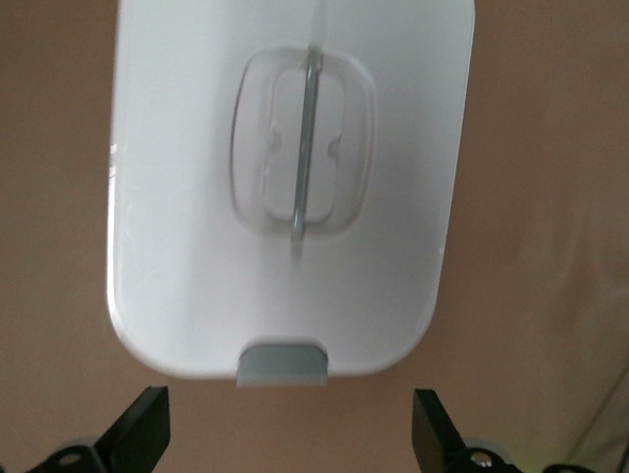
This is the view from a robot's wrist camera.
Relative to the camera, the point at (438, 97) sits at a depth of 29 cm.
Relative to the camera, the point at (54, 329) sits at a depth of 38 cm.
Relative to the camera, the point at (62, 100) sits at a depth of 36 cm.
